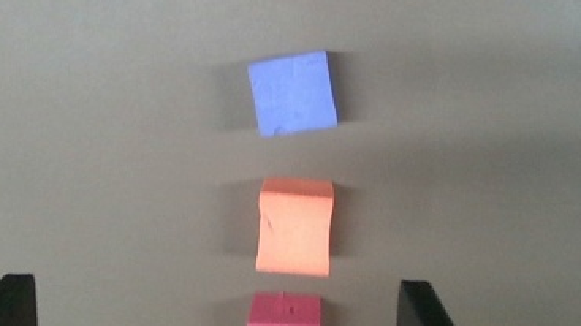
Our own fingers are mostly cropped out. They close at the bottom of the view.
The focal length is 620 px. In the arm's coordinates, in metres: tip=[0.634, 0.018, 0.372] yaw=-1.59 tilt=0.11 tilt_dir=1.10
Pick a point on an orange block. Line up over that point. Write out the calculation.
Orange block: pixel (295, 206)
Going straight down, the gripper lands at: (287, 135)
Offset right in the image: about 0.008 m
Offset up in the image: about -0.051 m
Image right, in the arm's axes = (cos(yaw), sin(yaw)) = (cos(-1.59), sin(-1.59)) = (-0.019, -1.000)
Image up, in the arm's axes = (-sin(yaw), cos(yaw)) = (1.000, -0.019)
Move = offset right * image right + offset up * image up = 0.008 * (-0.019, -1.000) + (-0.051) * (1.000, -0.019) = (-0.051, -0.007) m
New position = tip + move = (0.634, 0.018) + (-0.051, -0.007) = (0.583, 0.011) m
Distance to move = sqrt((-0.051)^2 + (-0.007)^2) = 0.051 m
Lined up before the move (within 0.02 m)? 0.051 >= 0.02, so no
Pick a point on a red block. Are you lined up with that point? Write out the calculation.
Red block: pixel (285, 322)
Going straight down, the gripper lands at: (287, 135)
Offset right in the image: about -0.002 m
Offset up in the image: about -0.150 m
Image right, in the arm's axes = (cos(yaw), sin(yaw)) = (cos(-1.59), sin(-1.59)) = (-0.019, -1.000)
Image up, in the arm's axes = (-sin(yaw), cos(yaw)) = (1.000, -0.019)
Move = offset right * image right + offset up * image up = -0.002 * (-0.019, -1.000) + (-0.150) * (1.000, -0.019) = (-0.150, 0.005) m
New position = tip + move = (0.634, 0.018) + (-0.150, 0.005) = (0.484, 0.023) m
Distance to move = sqrt((-0.150)^2 + 0.005^2) = 0.150 m
Lined up (within 0.02 m)? 0.150 >= 0.02, so no
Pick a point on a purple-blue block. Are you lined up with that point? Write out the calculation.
Purple-blue block: pixel (292, 87)
Going straight down, the gripper lands at: (287, 135)
Offset right in the image: about 0.007 m
Offset up in the image: about 0.045 m
Image right, in the arm's axes = (cos(yaw), sin(yaw)) = (cos(-1.59), sin(-1.59)) = (-0.019, -1.000)
Image up, in the arm's axes = (-sin(yaw), cos(yaw)) = (1.000, -0.019)
Move = offset right * image right + offset up * image up = 0.007 * (-0.019, -1.000) + 0.045 * (1.000, -0.019) = (0.045, -0.008) m
New position = tip + move = (0.634, 0.018) + (0.045, -0.008) = (0.679, 0.010) m
Distance to move = sqrt(0.045^2 + (-0.008)^2) = 0.046 m
Lined up (within 0.02 m)? 0.046 >= 0.02, so no
